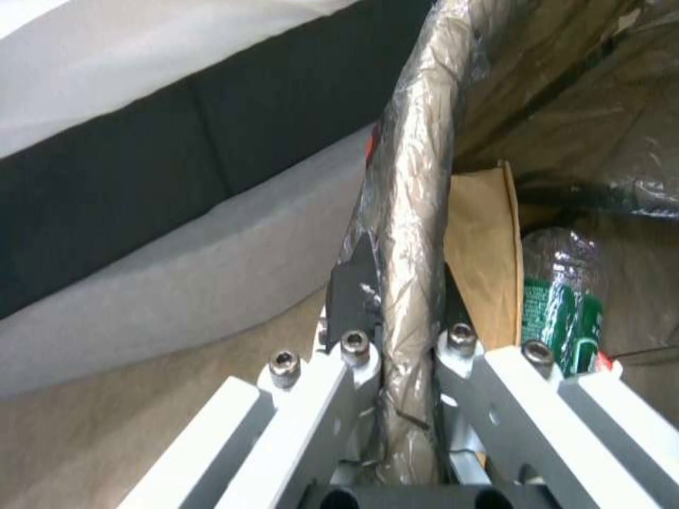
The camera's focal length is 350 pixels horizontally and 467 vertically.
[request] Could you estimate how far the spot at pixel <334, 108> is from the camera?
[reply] It's 14.5 in away.
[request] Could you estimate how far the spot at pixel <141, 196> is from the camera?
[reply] It's 12.1 in away.
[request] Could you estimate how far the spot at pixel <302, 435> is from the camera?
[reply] It's 2.7 in away.
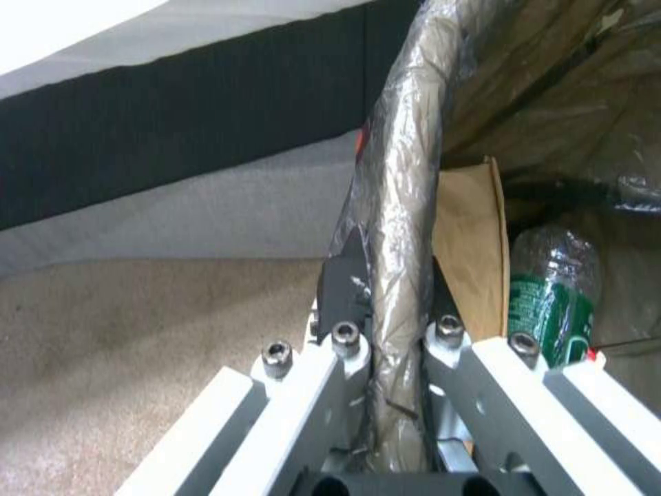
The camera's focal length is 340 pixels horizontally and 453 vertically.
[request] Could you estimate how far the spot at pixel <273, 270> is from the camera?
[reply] It's 19.0 in away.
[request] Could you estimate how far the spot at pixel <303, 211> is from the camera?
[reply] It's 16.9 in away.
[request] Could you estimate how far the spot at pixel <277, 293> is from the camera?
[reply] It's 18.4 in away.
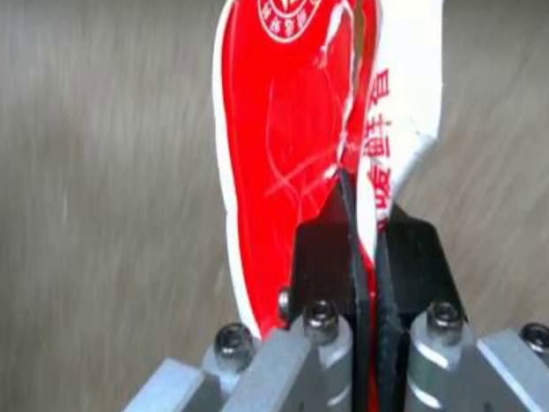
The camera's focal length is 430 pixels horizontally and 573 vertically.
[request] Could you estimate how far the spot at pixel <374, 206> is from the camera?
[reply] It's 4.4 in away.
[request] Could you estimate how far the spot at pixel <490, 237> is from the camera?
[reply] It's 10.6 in away.
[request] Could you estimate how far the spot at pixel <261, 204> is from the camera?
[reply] It's 6.1 in away.
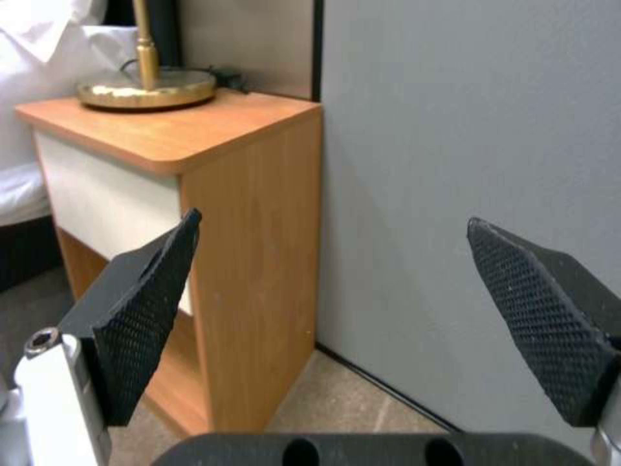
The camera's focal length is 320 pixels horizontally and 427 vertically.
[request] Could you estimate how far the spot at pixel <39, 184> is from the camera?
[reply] It's 21.2 in away.
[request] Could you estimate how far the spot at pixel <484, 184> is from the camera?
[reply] It's 17.5 in away.
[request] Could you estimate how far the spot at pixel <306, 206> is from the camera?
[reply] It's 22.2 in away.
